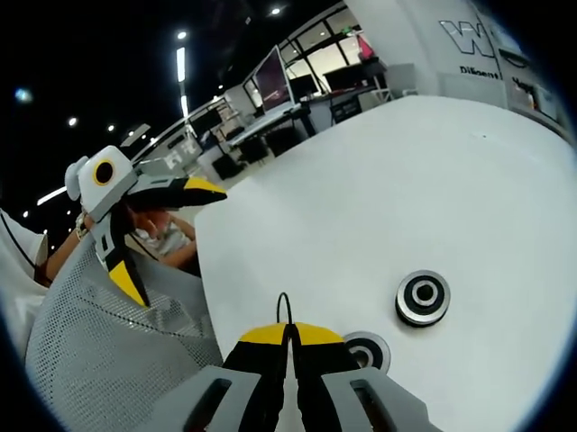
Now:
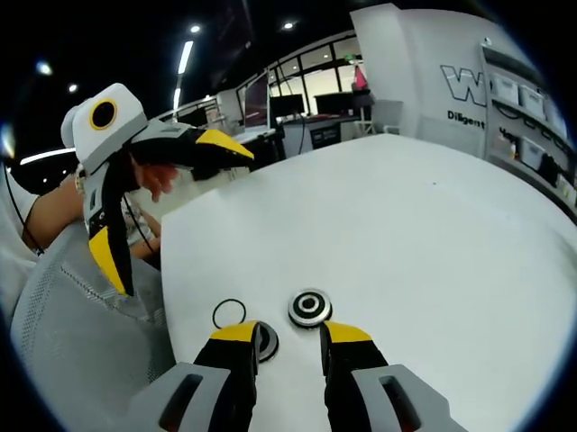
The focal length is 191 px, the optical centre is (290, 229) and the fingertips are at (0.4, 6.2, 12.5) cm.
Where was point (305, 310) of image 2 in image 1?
[421, 303]
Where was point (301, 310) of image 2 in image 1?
[416, 301]
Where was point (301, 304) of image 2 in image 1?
[415, 294]
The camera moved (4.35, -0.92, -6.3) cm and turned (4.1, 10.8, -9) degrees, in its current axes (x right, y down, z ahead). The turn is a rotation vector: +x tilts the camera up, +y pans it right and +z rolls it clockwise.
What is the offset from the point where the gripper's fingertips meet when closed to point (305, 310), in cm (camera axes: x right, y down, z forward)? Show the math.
In image 1: (421, 303)
Lens distortion: too large to triangulate
Estimated depth ≈ 16.7 cm
Right of the camera ≈ 1.4 cm
Down from the camera ≈ 7.7 cm
Offset = (right, down, depth) - fingertips = (1.4, 7.7, 16.7) - (0.4, 6.2, 12.5) = (1.0, 1.5, 4.2) cm
Between the fingers? no
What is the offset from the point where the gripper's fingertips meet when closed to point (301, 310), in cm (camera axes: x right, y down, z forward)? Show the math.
In image 1: (416, 301)
Lens distortion: too large to triangulate
Estimated depth ≈ 16.9 cm
Right of the camera ≈ 1.0 cm
Down from the camera ≈ 7.7 cm
Offset = (right, down, depth) - fingertips = (1.0, 7.7, 16.9) - (0.4, 6.2, 12.5) = (0.6, 1.5, 4.4) cm
Between the fingers? no
